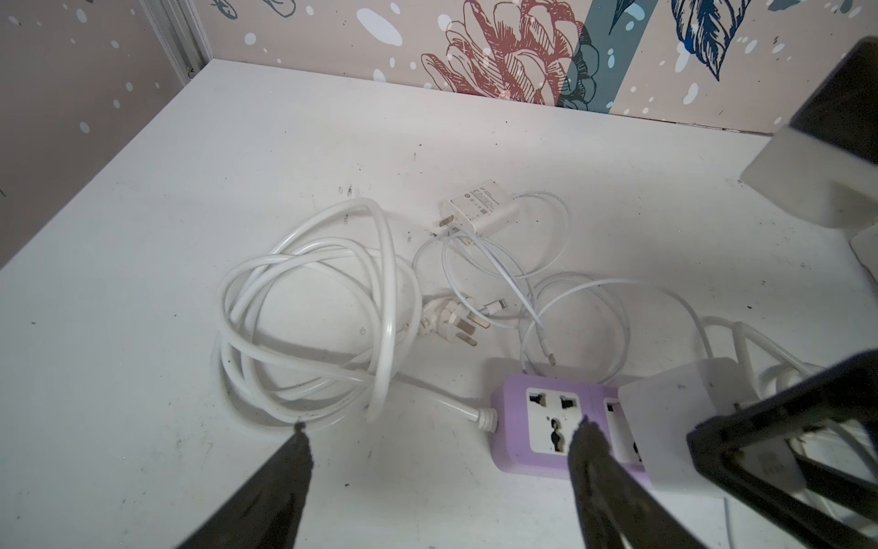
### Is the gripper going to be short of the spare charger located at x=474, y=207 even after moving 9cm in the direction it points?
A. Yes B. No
A

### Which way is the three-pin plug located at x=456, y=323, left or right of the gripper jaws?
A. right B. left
A

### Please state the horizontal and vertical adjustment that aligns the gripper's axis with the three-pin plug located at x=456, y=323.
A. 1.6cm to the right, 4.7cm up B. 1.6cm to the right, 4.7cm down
B

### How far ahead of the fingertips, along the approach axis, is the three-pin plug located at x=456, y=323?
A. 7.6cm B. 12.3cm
B

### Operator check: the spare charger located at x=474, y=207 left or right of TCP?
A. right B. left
A

